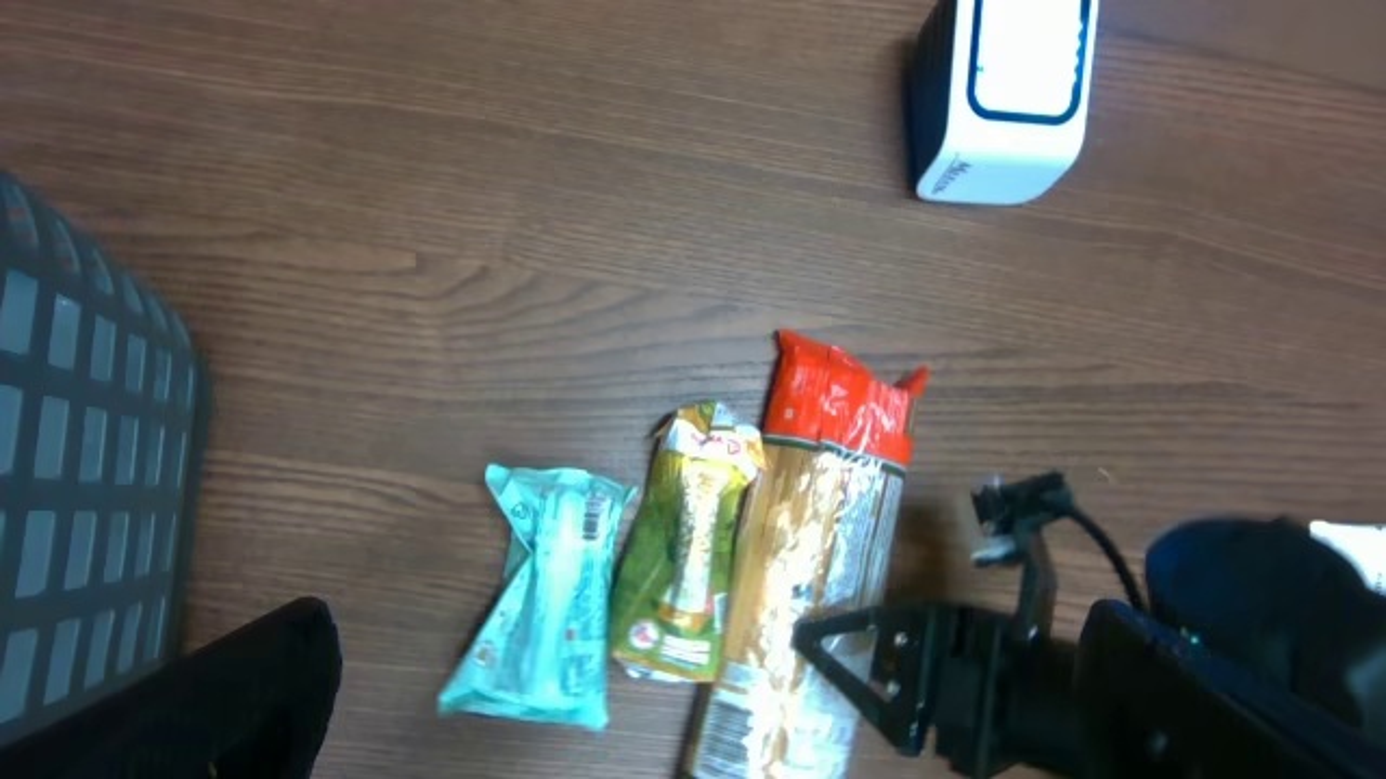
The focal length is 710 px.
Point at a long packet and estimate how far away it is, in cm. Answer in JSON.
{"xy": [772, 721], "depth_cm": 35.0}
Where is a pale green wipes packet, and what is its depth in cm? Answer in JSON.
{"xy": [531, 671], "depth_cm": 33.9}
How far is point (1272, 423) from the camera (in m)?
0.476
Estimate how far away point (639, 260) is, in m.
0.421
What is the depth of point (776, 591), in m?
0.364
